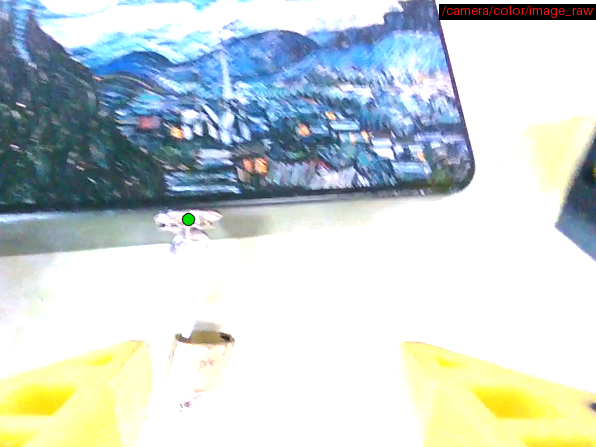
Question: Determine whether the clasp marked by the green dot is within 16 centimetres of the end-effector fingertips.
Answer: Yes

